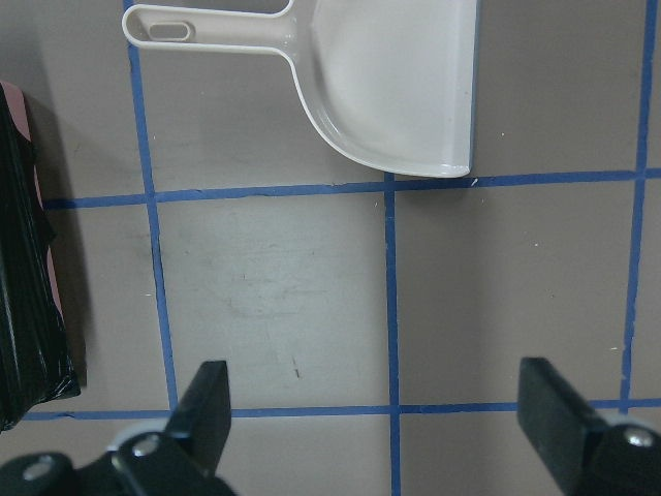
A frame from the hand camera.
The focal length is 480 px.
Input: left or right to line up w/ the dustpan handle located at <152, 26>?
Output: Left.
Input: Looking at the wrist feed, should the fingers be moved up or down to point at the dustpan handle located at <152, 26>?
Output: Up.
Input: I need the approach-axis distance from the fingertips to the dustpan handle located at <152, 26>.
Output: Approx. 0.247 m.
